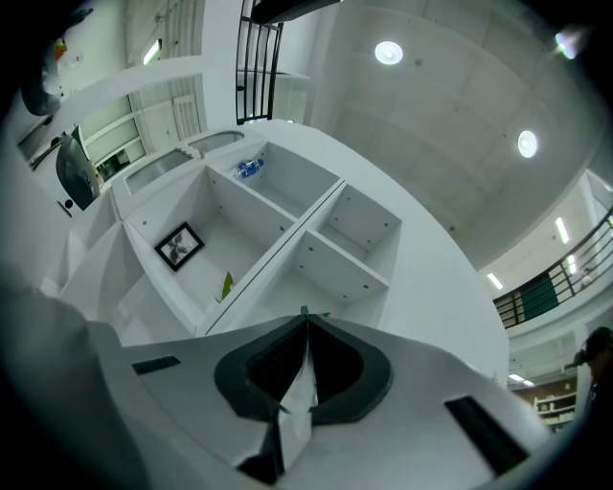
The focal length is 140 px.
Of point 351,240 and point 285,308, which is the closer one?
point 285,308

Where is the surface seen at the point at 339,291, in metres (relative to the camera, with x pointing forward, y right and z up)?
(0.471, 0.108, -0.160)

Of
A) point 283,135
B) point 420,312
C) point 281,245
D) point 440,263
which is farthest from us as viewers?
point 283,135

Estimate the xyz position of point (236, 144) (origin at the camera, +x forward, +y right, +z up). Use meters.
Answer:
(0.477, -0.288, 0.400)

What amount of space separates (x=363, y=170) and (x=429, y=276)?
1059mm

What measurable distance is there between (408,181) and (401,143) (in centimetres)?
101.1

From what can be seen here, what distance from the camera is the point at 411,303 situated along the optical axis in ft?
1.793

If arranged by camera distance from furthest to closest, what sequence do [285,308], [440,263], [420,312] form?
[440,263], [420,312], [285,308]

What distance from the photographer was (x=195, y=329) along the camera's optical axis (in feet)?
0.620

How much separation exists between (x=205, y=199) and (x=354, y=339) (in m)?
0.633

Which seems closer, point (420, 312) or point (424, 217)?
point (420, 312)

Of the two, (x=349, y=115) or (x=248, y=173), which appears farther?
(x=349, y=115)

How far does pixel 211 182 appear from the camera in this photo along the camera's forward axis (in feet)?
1.475

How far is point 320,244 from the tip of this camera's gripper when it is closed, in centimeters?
26.2

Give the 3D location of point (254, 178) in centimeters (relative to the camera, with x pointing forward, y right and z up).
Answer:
(66.4, -26.8, 33.1)

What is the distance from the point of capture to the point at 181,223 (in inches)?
17.18

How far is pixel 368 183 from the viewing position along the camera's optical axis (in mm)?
1093

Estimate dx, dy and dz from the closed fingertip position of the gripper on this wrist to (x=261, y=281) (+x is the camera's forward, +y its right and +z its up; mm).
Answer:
(169, -84, -22)

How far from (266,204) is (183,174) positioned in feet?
0.997

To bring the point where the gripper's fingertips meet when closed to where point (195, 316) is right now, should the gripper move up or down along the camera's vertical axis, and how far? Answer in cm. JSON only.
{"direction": "down", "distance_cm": 18.6}

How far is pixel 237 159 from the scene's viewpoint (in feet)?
1.629

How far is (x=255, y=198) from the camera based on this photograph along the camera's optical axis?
378 mm

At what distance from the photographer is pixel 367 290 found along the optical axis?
0.383 meters

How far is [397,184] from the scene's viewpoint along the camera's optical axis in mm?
1285

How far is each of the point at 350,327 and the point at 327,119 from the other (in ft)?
14.810

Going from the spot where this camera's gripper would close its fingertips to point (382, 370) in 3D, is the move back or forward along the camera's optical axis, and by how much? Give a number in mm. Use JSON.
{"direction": "back", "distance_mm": 65}

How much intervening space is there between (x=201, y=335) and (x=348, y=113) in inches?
180.64
